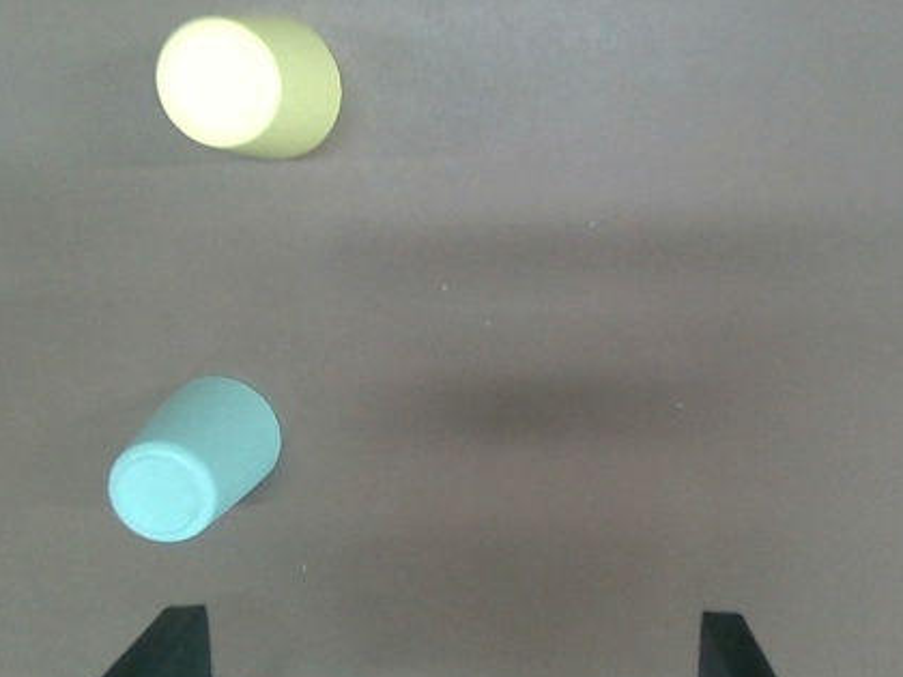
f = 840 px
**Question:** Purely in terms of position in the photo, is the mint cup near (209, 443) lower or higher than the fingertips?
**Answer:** higher

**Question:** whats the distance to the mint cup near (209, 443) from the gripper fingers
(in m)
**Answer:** 0.308 m

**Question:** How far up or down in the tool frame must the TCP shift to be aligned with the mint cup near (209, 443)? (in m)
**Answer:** 0.032 m down

